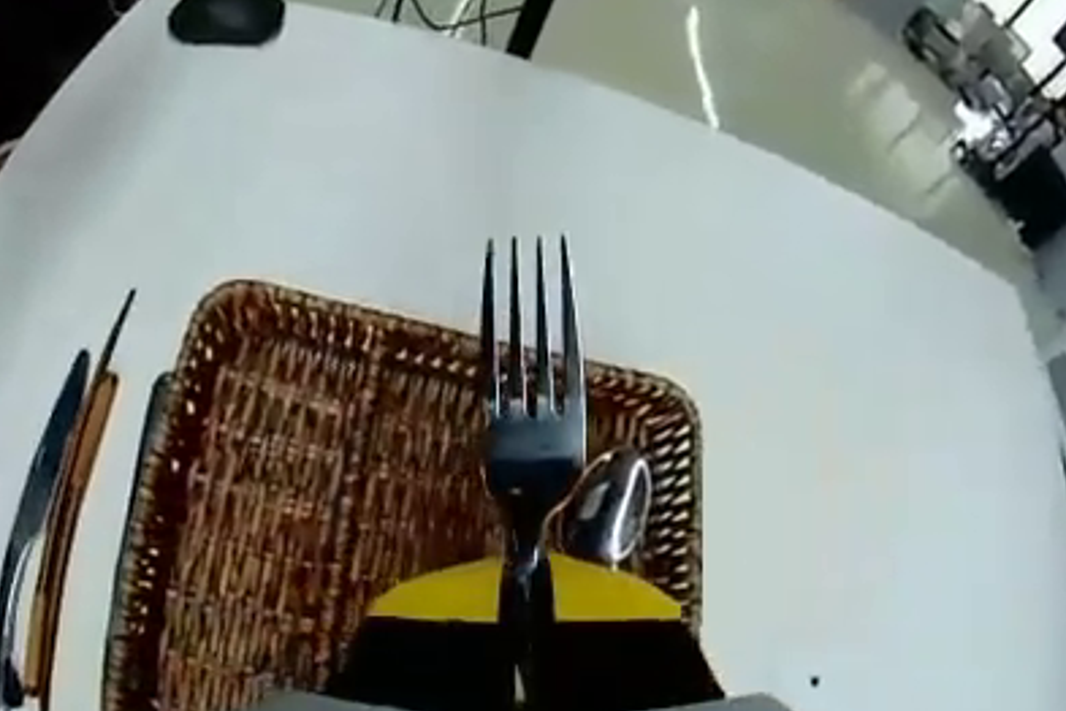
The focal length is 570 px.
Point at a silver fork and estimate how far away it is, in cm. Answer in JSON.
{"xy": [535, 438], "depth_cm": 13.2}
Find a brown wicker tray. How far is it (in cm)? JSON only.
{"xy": [307, 484], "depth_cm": 25.5}
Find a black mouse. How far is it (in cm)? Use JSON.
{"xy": [223, 12], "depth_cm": 36.9}
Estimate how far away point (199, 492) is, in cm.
23.3
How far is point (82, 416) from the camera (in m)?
0.23
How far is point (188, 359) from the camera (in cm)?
22.1
